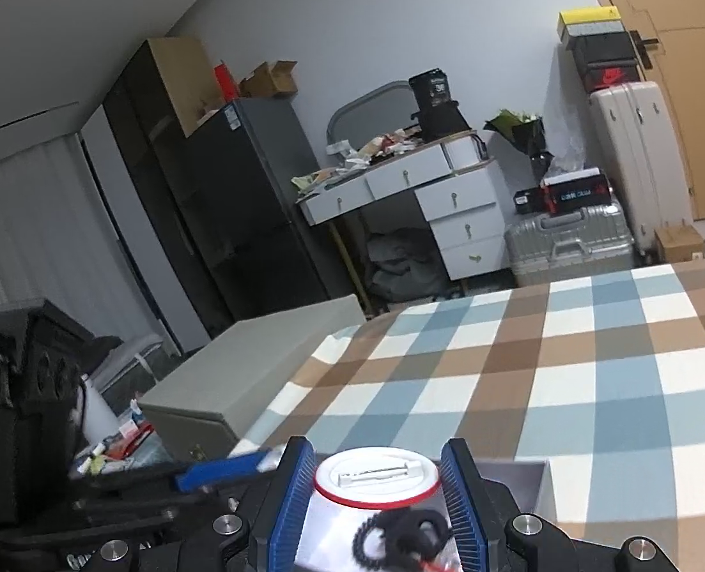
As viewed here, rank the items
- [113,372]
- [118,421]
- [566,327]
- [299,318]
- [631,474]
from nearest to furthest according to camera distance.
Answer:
1. [631,474]
2. [566,327]
3. [299,318]
4. [118,421]
5. [113,372]

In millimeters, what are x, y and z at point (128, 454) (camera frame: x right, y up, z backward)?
(-597, -411, -841)

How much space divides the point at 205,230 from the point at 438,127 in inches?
64.21

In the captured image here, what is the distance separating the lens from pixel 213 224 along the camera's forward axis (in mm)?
2432

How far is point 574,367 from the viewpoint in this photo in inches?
13.26

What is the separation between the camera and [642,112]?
3.508 feet

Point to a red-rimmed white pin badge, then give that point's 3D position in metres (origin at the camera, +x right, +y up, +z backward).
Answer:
(378,477), at (0.008, -0.060, -0.114)

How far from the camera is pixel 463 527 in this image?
0.253ft

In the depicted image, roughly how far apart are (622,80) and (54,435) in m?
1.809

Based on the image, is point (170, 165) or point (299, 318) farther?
point (170, 165)

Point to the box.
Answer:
(535, 482)

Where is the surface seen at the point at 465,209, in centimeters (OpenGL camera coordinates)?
(48.0, 33.9, -163.8)

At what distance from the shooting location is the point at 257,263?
7.625ft

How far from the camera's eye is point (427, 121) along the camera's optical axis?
1.623 m

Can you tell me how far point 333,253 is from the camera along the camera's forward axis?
7.342 feet

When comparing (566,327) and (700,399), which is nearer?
(700,399)

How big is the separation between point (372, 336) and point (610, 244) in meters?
1.045

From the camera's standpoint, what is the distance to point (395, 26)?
1820 millimetres

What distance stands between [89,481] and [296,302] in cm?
216.7
